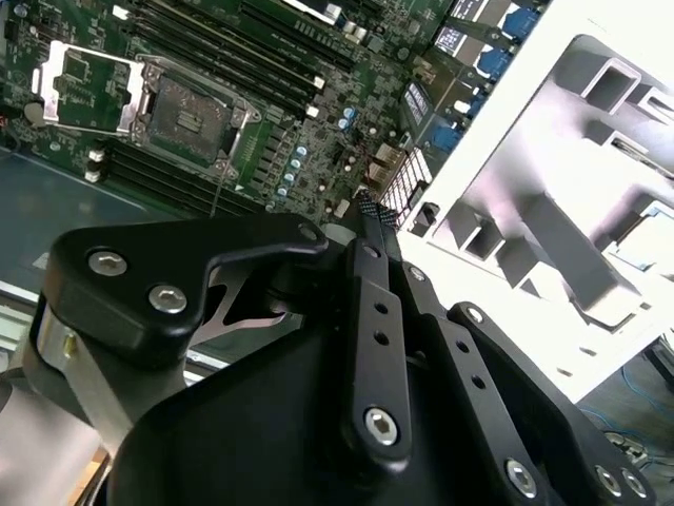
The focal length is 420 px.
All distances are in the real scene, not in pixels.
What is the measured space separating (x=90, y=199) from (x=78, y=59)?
0.11m

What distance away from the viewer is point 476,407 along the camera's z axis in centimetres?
7.5

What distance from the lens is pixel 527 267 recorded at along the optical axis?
38.0cm

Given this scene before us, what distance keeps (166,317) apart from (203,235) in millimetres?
27

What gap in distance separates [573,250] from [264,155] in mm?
253

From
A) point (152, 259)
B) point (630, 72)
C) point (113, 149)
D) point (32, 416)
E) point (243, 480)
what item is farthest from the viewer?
point (32, 416)

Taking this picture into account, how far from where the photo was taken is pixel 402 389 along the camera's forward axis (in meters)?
0.07

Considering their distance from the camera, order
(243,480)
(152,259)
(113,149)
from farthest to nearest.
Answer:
(113,149), (152,259), (243,480)

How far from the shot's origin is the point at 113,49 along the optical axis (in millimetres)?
313

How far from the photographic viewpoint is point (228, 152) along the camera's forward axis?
1.149 feet

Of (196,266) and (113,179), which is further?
(113,179)

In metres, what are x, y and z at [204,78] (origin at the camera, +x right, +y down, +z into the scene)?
(-0.101, -0.133, 0.321)

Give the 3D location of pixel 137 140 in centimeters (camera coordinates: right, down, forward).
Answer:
(-16.5, -9.2, 34.6)

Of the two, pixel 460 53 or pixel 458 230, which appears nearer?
pixel 460 53

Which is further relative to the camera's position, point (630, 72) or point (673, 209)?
point (673, 209)

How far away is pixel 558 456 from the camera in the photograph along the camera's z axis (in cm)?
8.2

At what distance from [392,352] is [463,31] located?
0.23 meters

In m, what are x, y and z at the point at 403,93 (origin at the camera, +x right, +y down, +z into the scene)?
(0.052, -0.120, 0.317)

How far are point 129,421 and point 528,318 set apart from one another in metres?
0.47

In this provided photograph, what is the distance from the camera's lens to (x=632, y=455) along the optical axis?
189.9 centimetres

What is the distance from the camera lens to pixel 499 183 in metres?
0.37

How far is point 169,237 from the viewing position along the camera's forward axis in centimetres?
8.7

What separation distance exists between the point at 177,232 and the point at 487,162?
0.33m
